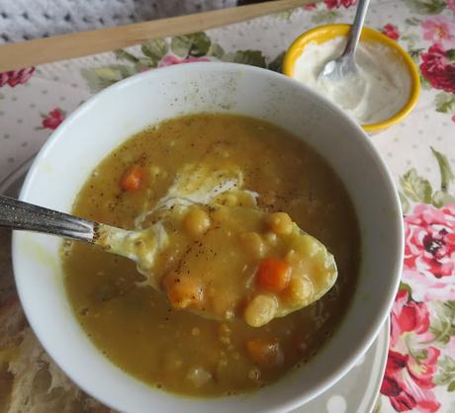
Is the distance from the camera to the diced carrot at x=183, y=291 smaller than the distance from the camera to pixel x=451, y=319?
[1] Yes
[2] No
1
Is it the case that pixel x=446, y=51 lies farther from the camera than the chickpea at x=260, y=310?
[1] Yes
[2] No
1
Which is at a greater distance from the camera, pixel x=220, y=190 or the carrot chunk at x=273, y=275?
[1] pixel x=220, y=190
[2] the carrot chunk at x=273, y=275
1
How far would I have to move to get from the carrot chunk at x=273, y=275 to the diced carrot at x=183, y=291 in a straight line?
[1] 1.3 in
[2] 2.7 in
1
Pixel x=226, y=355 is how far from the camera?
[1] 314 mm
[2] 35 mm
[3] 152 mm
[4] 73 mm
1
